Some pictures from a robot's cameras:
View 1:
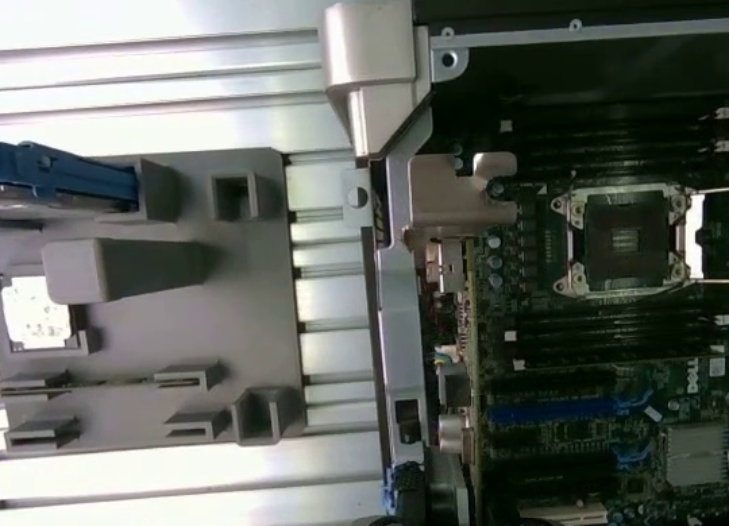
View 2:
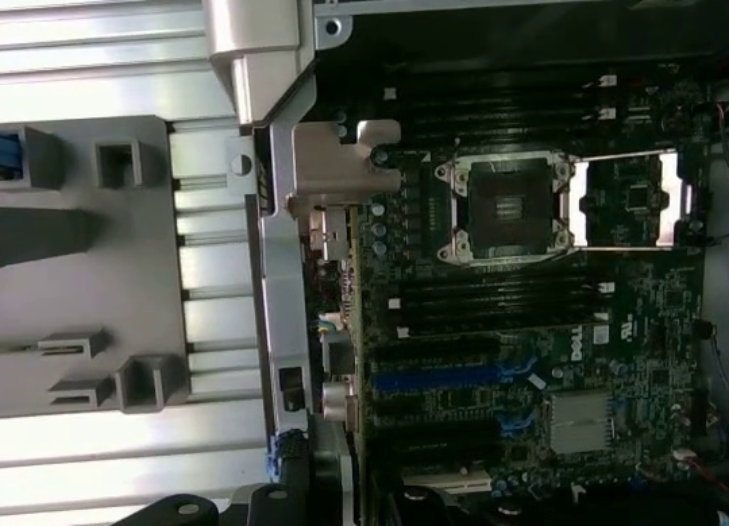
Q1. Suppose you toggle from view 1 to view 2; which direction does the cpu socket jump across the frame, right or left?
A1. Left

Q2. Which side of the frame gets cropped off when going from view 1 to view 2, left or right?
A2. Left

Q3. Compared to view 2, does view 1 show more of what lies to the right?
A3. No

